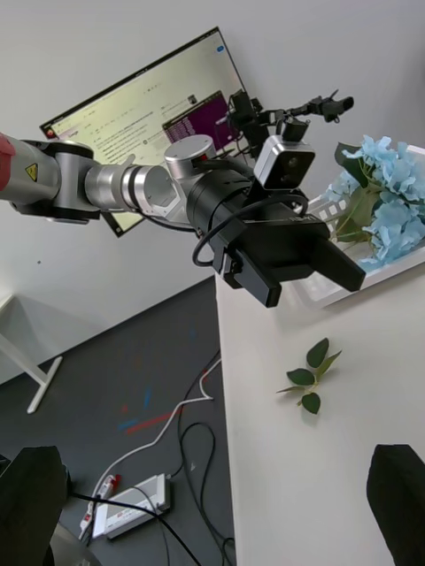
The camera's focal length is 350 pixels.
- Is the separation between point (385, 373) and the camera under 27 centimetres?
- no
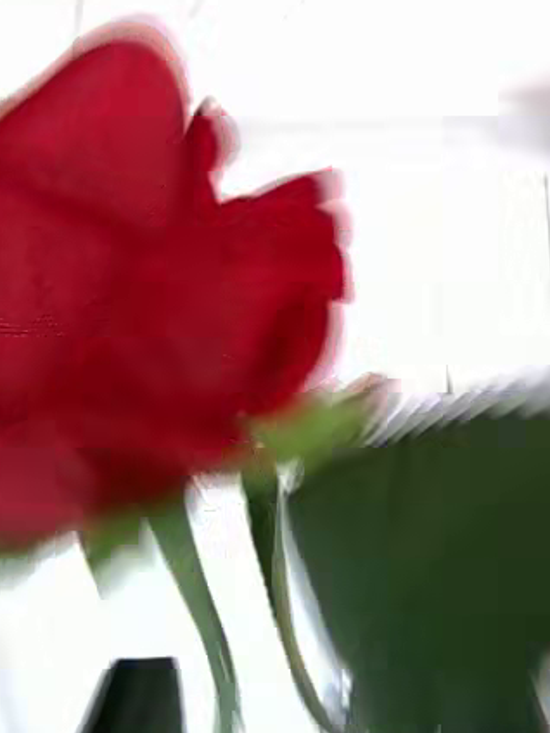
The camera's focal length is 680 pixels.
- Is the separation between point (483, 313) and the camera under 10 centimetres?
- no
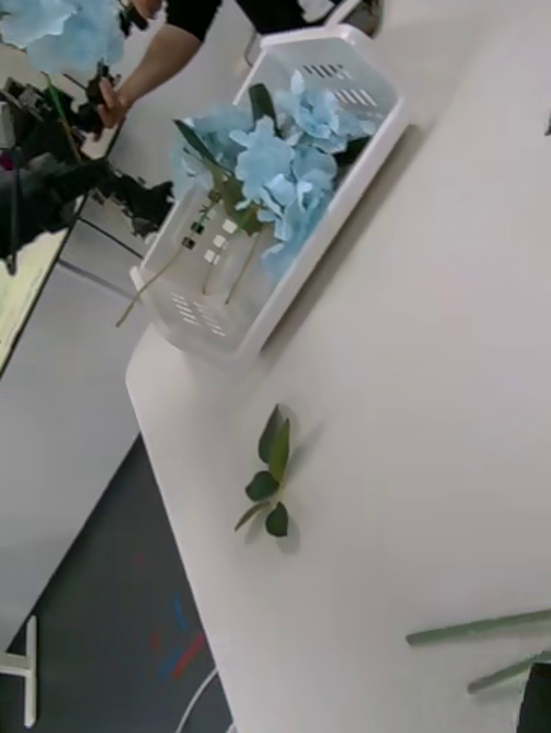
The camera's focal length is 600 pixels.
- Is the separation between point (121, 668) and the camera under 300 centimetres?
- yes
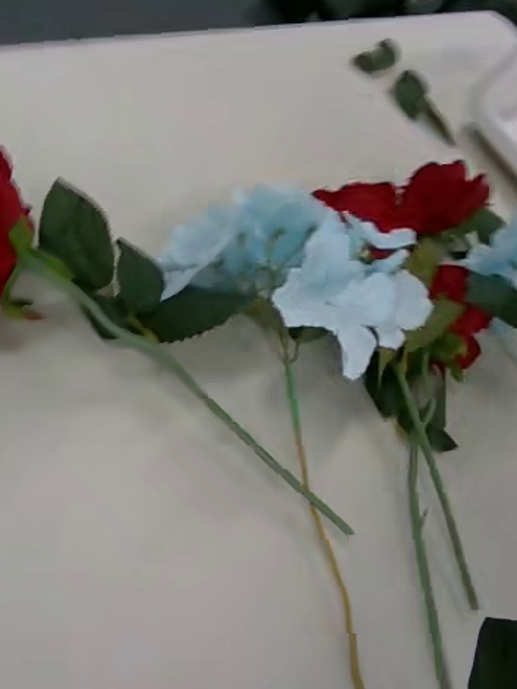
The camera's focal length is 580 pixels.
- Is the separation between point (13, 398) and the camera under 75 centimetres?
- yes
